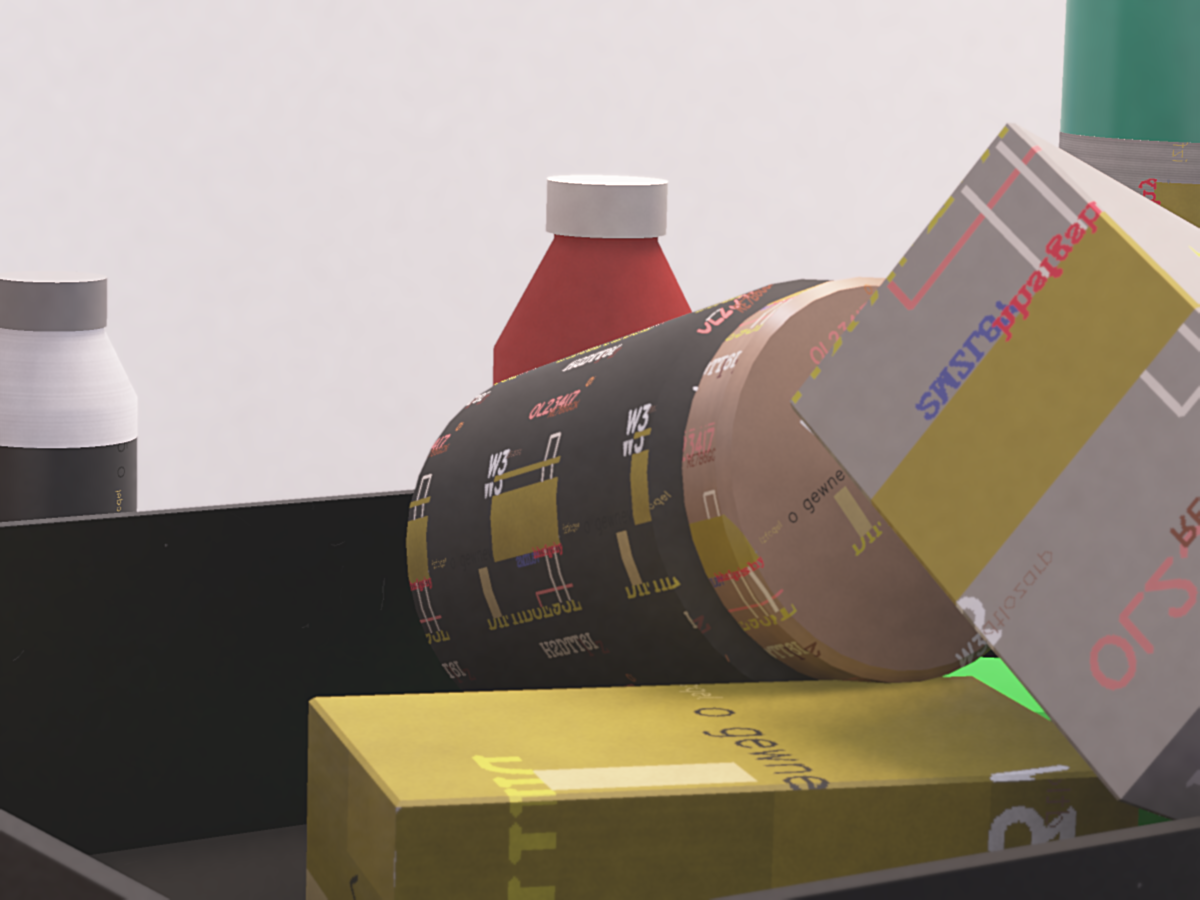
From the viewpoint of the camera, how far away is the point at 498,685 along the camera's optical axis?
676 millimetres

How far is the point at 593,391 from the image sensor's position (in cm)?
63.7

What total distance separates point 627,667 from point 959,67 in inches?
144.79

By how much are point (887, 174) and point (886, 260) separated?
0.363 feet

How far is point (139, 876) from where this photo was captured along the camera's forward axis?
696mm

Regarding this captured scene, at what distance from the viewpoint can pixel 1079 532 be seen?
1.717 feet

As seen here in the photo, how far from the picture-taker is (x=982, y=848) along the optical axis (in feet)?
1.770

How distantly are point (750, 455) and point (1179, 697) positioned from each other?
4.54 inches

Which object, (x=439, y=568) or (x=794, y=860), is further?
(x=439, y=568)

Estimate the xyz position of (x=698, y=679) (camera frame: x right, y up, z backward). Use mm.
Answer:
(18, -42, -621)

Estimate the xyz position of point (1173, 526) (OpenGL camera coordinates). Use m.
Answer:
(0.087, -0.012, -0.511)

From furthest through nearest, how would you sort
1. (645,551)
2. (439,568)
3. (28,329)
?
(28,329) > (439,568) > (645,551)

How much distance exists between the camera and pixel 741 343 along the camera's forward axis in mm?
602

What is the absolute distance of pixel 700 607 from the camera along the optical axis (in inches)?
23.80

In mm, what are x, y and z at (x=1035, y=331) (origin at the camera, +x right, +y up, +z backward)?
(70, 19, -541)

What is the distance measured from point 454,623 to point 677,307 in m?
0.172

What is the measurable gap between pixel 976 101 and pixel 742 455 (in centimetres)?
369.7

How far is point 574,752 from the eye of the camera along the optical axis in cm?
54.6

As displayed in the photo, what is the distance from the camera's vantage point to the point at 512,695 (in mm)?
586

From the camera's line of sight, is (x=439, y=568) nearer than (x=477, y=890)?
No

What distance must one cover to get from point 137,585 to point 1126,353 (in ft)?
0.851

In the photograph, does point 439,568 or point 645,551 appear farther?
point 439,568

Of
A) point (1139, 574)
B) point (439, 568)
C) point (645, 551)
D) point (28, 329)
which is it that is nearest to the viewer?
point (1139, 574)
